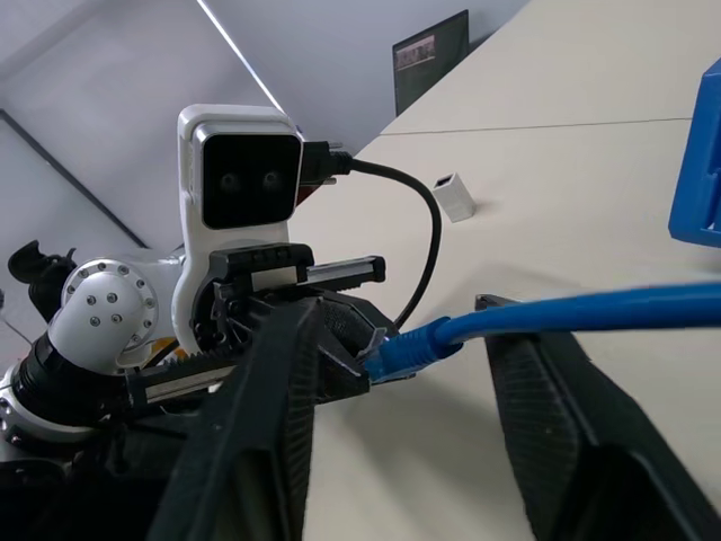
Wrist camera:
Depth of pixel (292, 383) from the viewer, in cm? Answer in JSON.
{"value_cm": 6.7}

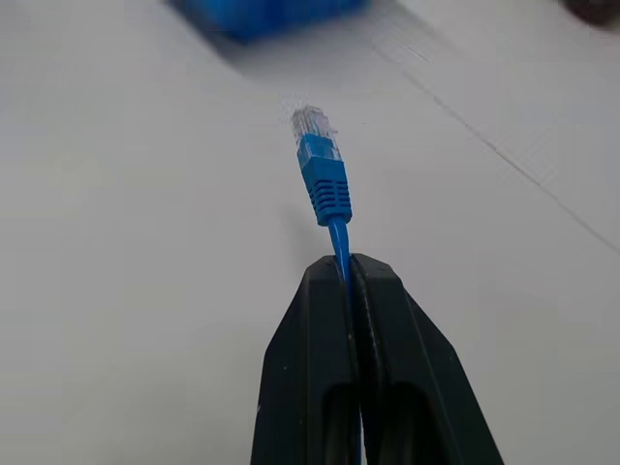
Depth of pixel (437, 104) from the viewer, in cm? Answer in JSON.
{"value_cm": 28.8}

